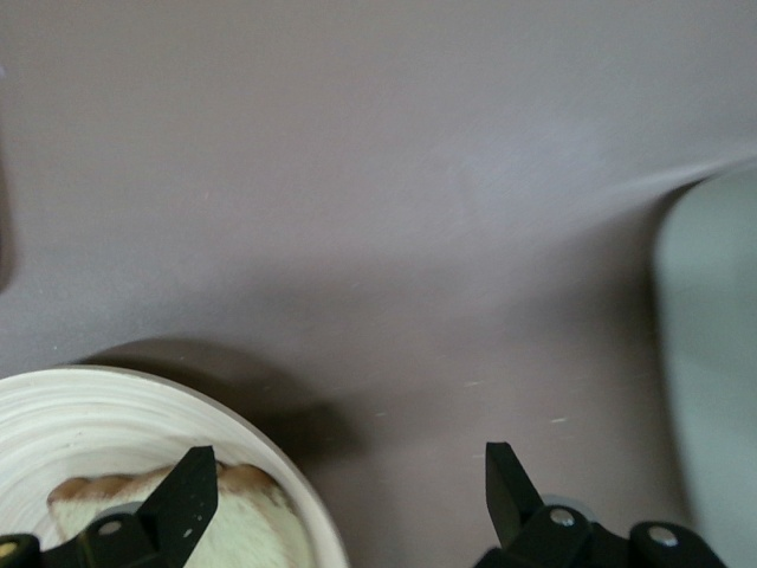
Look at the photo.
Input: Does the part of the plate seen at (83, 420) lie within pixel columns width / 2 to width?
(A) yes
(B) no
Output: (B)
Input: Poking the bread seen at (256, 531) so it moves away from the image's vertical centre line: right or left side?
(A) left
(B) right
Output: (B)
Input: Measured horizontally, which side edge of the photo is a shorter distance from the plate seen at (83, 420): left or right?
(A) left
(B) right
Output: (A)
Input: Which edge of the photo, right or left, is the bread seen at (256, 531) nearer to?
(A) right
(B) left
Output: (B)
